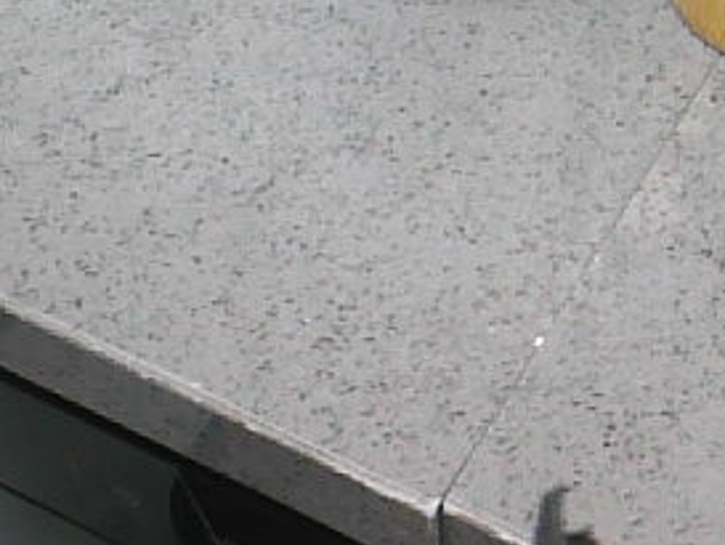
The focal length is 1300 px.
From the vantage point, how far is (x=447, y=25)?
451 millimetres

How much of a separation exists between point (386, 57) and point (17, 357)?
0.153 m

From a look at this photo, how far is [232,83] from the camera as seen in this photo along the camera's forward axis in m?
0.438

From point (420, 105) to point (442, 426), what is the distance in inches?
4.83

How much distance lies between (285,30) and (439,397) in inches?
6.19

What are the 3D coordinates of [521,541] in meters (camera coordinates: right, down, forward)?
(0.041, 0.069, 0.331)

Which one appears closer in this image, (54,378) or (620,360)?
(620,360)

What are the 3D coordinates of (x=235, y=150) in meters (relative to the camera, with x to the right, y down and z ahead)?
(-0.040, -0.038, 0.419)

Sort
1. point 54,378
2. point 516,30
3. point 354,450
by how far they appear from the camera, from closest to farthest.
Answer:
point 354,450 → point 54,378 → point 516,30

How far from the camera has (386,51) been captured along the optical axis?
0.444 m

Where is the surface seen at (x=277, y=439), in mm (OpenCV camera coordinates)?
(-22, 45, 353)

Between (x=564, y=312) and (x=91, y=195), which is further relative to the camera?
(x=91, y=195)

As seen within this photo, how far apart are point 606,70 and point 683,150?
0.043 metres

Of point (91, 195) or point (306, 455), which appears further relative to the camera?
point (91, 195)

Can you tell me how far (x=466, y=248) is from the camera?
39.1 centimetres

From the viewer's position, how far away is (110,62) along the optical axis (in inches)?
17.56

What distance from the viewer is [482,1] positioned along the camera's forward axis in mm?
459

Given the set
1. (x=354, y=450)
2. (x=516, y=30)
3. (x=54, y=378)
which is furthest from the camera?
(x=516, y=30)

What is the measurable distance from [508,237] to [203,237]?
9.1 centimetres

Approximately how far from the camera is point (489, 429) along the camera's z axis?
351 mm

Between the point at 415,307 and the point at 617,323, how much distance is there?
0.192ft

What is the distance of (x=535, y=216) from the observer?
0.397m

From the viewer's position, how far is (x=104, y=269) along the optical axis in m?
0.391
